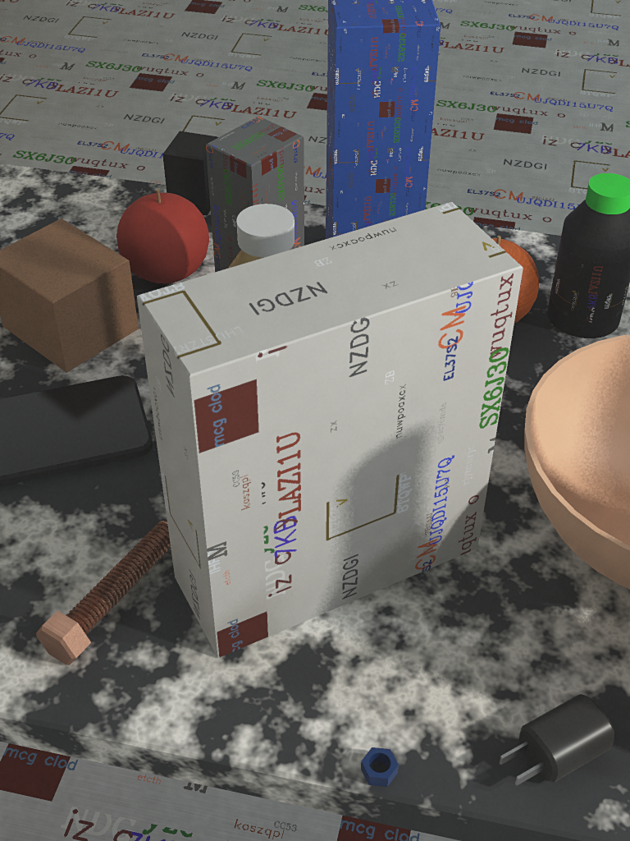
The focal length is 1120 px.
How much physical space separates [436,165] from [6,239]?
4.423 feet

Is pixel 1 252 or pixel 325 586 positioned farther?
pixel 1 252

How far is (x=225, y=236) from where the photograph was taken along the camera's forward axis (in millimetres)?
699

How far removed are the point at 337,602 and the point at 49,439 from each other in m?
0.221

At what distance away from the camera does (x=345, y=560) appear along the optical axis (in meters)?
0.604

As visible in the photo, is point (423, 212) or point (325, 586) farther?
point (325, 586)

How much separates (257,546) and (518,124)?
1829 mm

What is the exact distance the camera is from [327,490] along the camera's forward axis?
55.7 centimetres

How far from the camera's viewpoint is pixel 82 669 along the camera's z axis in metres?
0.601

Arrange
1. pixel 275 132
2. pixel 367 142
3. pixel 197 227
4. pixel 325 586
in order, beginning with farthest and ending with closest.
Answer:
1. pixel 197 227
2. pixel 367 142
3. pixel 275 132
4. pixel 325 586

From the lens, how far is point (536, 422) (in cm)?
65.5

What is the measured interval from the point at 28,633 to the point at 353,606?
18.1cm

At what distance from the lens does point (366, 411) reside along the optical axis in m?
0.532

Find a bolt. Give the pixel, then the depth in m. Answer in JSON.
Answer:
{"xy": [102, 598], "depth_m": 0.613}

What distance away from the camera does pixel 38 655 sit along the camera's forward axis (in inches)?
23.92

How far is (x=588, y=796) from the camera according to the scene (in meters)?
0.550

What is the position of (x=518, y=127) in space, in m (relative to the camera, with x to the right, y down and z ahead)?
(0.400, -0.577, 2.205)

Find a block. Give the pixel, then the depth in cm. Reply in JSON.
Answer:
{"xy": [189, 168], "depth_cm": 88.4}

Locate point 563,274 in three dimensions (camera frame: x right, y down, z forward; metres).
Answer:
(0.173, -0.102, 0.781)
